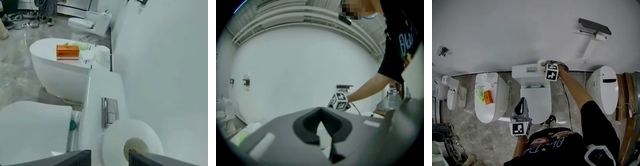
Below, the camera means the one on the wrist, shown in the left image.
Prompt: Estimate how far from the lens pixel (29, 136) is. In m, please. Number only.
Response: 0.395

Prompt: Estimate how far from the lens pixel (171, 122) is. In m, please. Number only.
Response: 0.354

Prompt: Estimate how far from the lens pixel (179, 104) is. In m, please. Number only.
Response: 0.348

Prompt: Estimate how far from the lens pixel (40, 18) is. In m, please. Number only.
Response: 2.353

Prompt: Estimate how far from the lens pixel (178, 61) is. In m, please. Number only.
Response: 0.408

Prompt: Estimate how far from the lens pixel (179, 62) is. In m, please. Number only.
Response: 0.402

